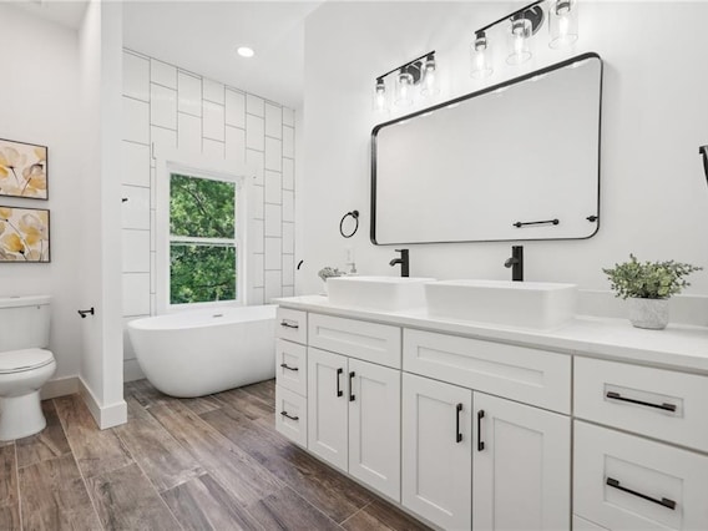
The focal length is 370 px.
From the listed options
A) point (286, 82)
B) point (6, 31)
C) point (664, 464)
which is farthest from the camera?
point (286, 82)

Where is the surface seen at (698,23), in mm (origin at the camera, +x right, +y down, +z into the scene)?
(1173, -828, 1318)

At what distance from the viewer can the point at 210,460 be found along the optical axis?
198 cm

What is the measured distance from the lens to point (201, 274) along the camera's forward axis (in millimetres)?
3806

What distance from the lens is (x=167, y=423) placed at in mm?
2415

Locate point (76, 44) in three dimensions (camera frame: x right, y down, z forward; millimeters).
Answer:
(-2279, -1815, 2954)

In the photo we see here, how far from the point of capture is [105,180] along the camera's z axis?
7.62 feet

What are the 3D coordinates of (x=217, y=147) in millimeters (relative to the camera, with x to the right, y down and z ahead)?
(-1420, -1221, 3791)

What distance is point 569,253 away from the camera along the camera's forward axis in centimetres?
159

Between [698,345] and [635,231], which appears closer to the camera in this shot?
[698,345]

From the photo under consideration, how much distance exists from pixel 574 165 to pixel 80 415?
3.29 metres

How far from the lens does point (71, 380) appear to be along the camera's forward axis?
290 centimetres

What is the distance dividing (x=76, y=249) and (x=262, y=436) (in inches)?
85.0

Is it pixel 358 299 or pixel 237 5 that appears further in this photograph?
pixel 237 5

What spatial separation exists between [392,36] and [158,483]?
273 cm

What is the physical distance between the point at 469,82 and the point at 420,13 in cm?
56

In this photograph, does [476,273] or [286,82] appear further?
[286,82]

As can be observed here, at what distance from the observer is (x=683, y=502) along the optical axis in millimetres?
925

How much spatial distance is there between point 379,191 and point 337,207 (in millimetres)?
393

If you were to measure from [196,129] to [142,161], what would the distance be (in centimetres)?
64

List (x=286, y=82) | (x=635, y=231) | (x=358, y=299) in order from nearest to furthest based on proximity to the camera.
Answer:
1. (x=635, y=231)
2. (x=358, y=299)
3. (x=286, y=82)

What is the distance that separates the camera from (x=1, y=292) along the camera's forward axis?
2.60 m

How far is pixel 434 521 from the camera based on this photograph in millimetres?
1411
